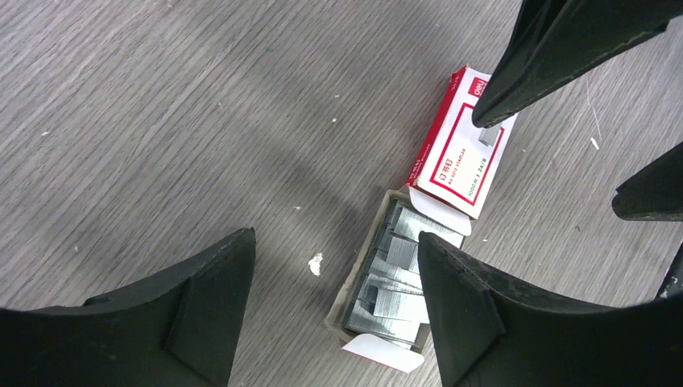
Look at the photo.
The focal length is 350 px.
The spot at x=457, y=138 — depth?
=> 16.2cm.
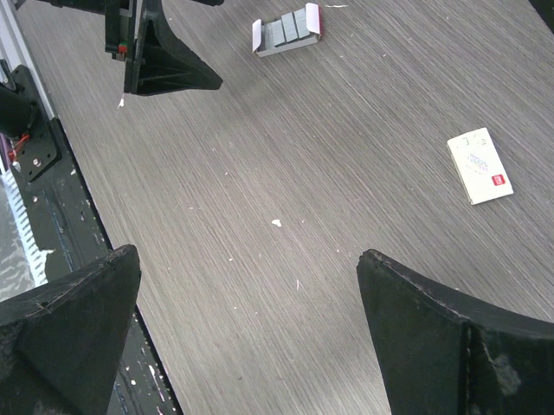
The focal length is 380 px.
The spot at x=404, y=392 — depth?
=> 10.7cm.
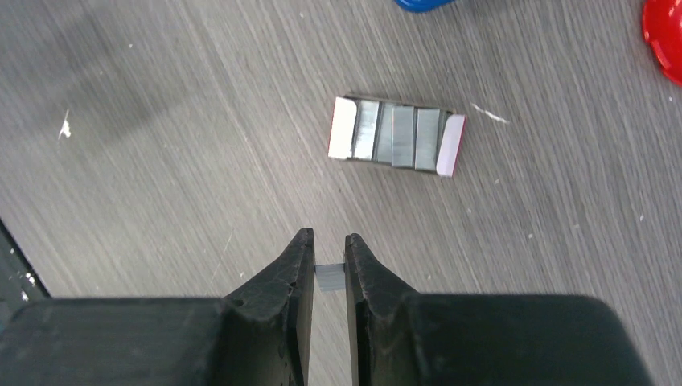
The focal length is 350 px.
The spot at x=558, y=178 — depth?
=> 21.2cm.
